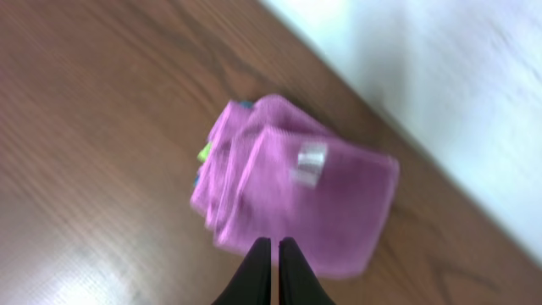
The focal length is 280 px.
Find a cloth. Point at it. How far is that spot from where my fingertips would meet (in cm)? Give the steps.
Where the fingertips would meet: pixel (270, 250), depth ≈ 9.5 cm
Cloth: pixel (252, 202), depth ≈ 21.5 cm
Forward = object depth - fingertip depth = 21.5 - 9.5 = 12.0 cm
Right of the fingertips ≈ -1.5 cm
Down from the fingertips ≈ 0.5 cm
Total distance = sqrt(forward^2 + right^2 + down^2) = sqrt(12.0^2 + (-1.5)^2 + 0.5^2) = 12.1 cm
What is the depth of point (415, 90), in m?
0.35
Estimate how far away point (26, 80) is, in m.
0.30
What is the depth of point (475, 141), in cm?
34.2
